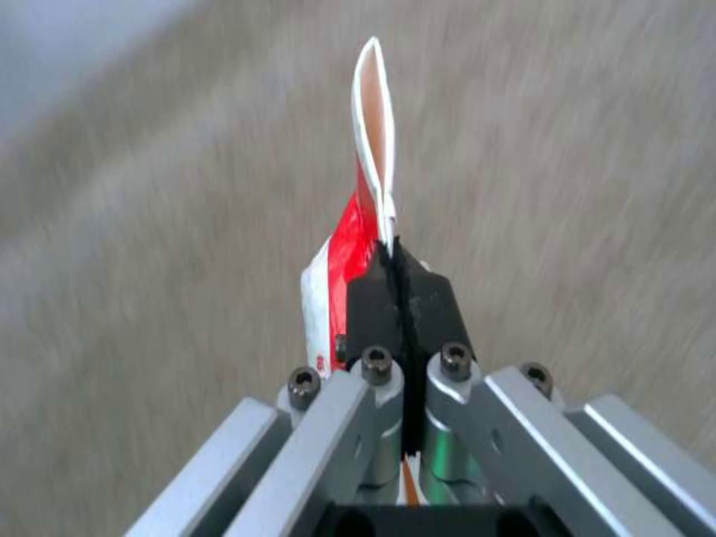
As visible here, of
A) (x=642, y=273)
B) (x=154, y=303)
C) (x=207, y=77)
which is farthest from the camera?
(x=207, y=77)

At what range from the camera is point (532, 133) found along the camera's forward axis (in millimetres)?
353

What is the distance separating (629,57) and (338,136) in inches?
11.89

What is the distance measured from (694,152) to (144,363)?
0.507 m

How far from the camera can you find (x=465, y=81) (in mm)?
396

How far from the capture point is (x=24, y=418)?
0.336 m

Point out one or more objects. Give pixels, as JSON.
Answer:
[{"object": "cup", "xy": [350, 253]}]

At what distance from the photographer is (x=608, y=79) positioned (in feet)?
1.188

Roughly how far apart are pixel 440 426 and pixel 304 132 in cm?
36.1

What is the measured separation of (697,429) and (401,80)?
34.4cm

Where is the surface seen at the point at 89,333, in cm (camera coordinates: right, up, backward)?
(-26.7, -4.9, -35.9)

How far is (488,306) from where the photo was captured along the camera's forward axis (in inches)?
11.58

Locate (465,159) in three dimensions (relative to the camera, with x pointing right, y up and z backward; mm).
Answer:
(103, 79, -356)

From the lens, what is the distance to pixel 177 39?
0.537 m

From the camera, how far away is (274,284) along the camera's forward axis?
341 mm

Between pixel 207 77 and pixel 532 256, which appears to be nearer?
pixel 532 256

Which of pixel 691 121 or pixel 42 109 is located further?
pixel 42 109

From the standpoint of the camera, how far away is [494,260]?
30.9cm
